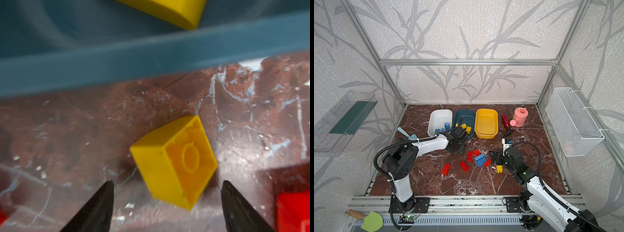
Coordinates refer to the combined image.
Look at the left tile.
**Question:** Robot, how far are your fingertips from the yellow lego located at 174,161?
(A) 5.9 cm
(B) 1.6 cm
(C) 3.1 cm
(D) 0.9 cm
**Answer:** C

